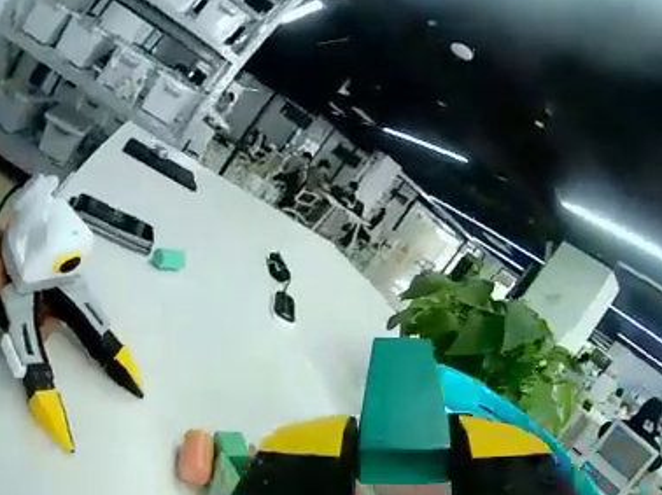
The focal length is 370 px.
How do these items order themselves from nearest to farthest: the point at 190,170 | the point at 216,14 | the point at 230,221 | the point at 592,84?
the point at 230,221 < the point at 190,170 < the point at 216,14 < the point at 592,84

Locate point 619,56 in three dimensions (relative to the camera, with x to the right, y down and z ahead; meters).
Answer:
(1.748, -1.250, 1.558)

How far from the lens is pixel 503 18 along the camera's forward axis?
7.036 feet

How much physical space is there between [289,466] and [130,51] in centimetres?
227.8

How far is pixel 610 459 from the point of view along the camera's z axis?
5.357 ft

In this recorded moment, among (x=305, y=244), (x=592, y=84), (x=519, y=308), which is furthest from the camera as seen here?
(x=592, y=84)

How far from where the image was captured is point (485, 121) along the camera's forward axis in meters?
3.799

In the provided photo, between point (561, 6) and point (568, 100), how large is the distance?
38.89 inches

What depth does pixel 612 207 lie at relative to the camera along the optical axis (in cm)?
311.2

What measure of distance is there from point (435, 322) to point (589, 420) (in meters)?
2.986

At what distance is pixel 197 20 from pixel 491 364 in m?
2.237

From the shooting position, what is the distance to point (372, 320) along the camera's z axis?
1.050 meters

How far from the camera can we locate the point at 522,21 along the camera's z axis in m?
2.025

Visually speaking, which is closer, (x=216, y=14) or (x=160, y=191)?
(x=160, y=191)

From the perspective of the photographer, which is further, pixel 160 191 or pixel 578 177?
pixel 578 177

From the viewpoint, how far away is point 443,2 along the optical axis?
8.077 ft

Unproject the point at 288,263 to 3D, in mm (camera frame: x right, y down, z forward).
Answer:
(-122, 44, 1046)

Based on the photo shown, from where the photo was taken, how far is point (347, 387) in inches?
23.49

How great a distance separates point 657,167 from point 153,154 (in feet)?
10.753

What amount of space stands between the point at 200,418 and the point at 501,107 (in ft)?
12.646

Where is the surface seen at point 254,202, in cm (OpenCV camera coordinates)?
(-32.4, -19.0, 152.8)

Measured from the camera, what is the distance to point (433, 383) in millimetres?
128
